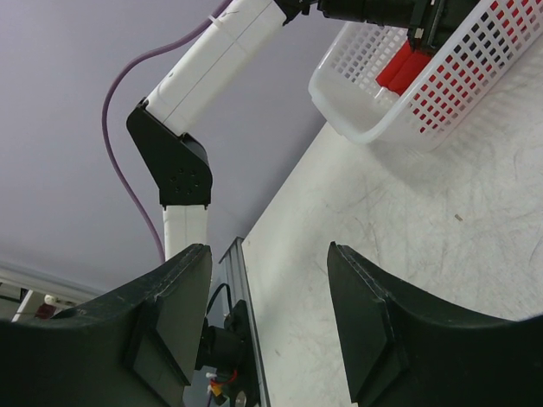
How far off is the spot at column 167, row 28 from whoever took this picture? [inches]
22.6 inches
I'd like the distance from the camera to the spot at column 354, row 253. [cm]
12.4 centimeters
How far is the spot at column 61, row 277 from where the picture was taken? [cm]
78.6 centimeters
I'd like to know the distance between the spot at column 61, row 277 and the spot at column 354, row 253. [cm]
85.6 centimeters
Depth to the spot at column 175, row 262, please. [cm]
11.3 centimeters
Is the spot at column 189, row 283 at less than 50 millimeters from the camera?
no
